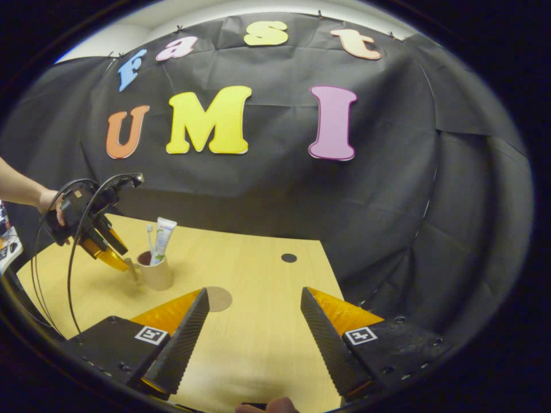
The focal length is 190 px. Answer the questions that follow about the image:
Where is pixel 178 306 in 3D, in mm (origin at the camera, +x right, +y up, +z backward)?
(-66, -79, -98)

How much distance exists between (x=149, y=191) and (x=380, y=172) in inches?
36.60

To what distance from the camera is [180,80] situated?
518mm

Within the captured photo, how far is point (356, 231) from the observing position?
2.140 ft

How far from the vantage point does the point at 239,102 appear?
54.6cm

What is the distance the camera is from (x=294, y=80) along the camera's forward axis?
50.3cm

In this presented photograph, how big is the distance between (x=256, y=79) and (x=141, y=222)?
0.841m

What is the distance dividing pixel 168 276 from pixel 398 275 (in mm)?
857

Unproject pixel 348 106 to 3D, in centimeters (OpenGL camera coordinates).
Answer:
(25.2, 37.4, -49.5)

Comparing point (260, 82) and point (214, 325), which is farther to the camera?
point (260, 82)

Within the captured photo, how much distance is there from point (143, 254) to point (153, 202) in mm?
417

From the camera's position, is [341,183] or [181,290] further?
[341,183]

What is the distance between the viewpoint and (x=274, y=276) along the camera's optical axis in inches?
19.26

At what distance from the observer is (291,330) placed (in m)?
0.308

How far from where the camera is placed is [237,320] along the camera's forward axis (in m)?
0.321

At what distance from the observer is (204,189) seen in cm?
65.8

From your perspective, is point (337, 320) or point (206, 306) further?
point (206, 306)
